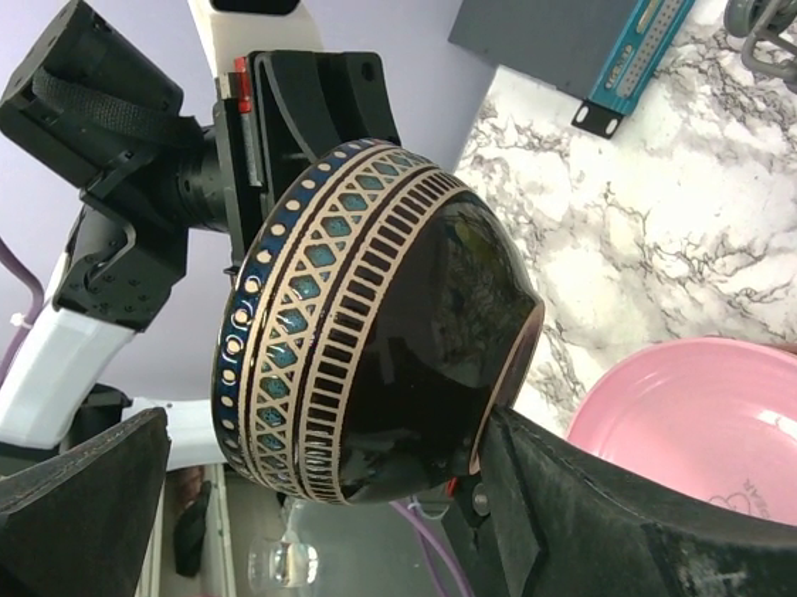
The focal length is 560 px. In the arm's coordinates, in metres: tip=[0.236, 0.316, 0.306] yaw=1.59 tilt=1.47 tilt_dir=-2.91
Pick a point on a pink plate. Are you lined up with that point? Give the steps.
Pink plate: pixel (694, 414)
Where the gripper would land if lowered vertically: right of the image
Gap right in the image ≈ -0.054 m
Gap up in the image ≈ 0.051 m
Image right, in the arm's axes = (cos(yaw), sin(yaw)) = (cos(1.59), sin(1.59)) = (-0.019, 1.000)
Image up, in the arm's axes = (-sin(yaw), cos(yaw)) = (-1.000, -0.019)
Move = gap right × image right + gap up × image up = -0.054 × (-0.019, 1.000) + 0.051 × (-1.000, -0.019) = (-0.050, -0.055) m
Target = tip + move = (0.236, 0.316) + (-0.050, -0.055) = (0.186, 0.261) m
Distance to move = √((-0.050)² + (-0.055)²) = 0.074 m
Lined up (within 0.02 m)? 0.074 ≥ 0.02, so no
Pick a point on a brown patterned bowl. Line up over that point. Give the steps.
Brown patterned bowl: pixel (382, 319)
Where the gripper would land if lowered vertically: right of the image
Gap right in the image ≈ 0.037 m, after correcting for the viewing angle (in raw pixels, the point is left of the landing spot)
Gap up in the image ≈ 0.010 m
Image right, in the arm's axes = (cos(yaw), sin(yaw)) = (cos(1.59), sin(1.59)) = (-0.019, 1.000)
Image up, in the arm's axes = (-sin(yaw), cos(yaw)) = (-1.000, -0.019)
Move = gap right × image right + gap up × image up = 0.037 × (-0.019, 1.000) + 0.010 × (-1.000, -0.019) = (-0.011, 0.037) m
Target = tip + move = (0.236, 0.316) + (-0.011, 0.037) = (0.225, 0.353) m
Distance to move = √((-0.011)² + 0.037²) = 0.039 m
Lined up before the move (within 0.02 m)? 0.039 ≥ 0.02, so no
